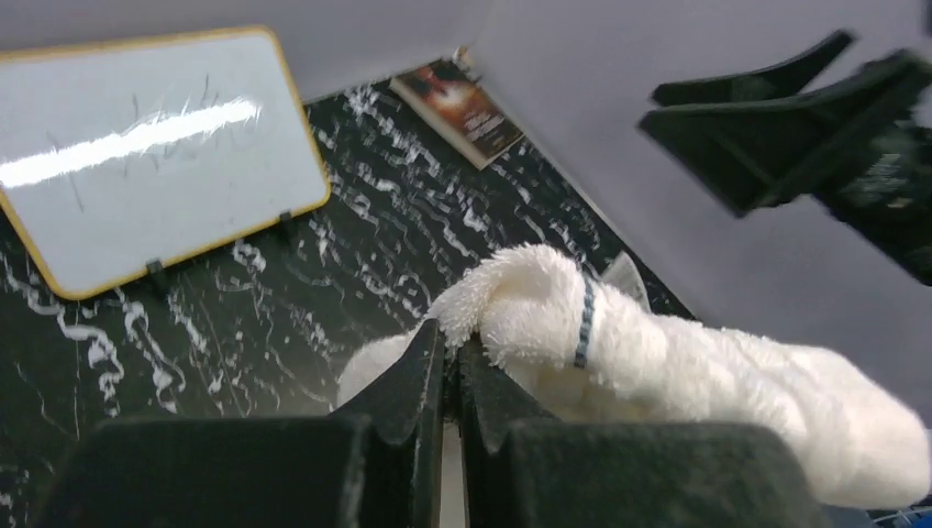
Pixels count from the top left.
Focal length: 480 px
L/R offset to the towel at column 612, row 363 (inches)	right by 1.5
